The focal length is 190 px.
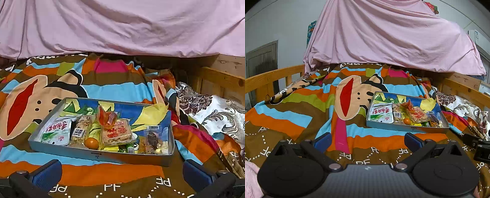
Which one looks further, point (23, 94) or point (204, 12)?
point (204, 12)

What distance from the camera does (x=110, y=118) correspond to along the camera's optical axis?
505mm

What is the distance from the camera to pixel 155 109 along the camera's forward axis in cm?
59.4

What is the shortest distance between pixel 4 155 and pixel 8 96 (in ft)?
0.891

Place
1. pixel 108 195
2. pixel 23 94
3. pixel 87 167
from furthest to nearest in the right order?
pixel 23 94 > pixel 87 167 > pixel 108 195

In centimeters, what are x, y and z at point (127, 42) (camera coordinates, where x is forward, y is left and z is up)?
(79.2, -2.3, 24.9)

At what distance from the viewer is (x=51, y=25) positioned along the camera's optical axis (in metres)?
0.870

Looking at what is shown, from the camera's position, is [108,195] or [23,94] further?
[23,94]

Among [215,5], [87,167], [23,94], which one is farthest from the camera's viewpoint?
[215,5]

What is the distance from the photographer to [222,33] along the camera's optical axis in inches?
26.84

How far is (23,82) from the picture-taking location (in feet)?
2.100

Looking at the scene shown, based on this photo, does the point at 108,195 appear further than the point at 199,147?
No

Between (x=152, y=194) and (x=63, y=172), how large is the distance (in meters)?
0.190

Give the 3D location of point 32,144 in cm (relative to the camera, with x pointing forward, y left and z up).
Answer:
(42.2, 22.6, -11.1)

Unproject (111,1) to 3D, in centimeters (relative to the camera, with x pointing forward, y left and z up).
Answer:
(79.1, 5.3, 46.1)

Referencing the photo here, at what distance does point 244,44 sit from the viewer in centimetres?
65.5

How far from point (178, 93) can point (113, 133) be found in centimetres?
36.9

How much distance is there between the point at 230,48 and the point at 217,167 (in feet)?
1.911

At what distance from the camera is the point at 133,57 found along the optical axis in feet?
2.758

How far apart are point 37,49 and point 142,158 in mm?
776

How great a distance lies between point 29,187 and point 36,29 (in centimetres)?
101.6

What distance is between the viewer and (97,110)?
1.996ft

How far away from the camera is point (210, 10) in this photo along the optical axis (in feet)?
2.274
